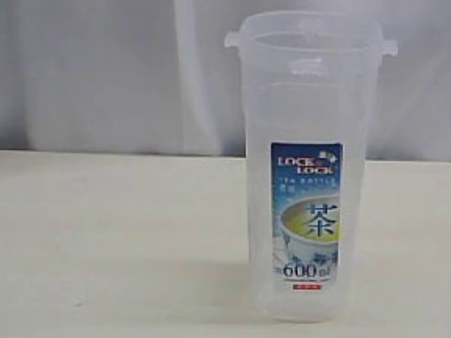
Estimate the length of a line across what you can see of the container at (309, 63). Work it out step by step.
Actual span ≈ 17.9 cm
Opposite edges: (310, 13), (310, 320)
Apparent span = 320 - 13 = 307 px
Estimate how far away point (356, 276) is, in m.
0.519
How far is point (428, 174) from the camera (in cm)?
66.3
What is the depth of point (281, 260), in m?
0.447
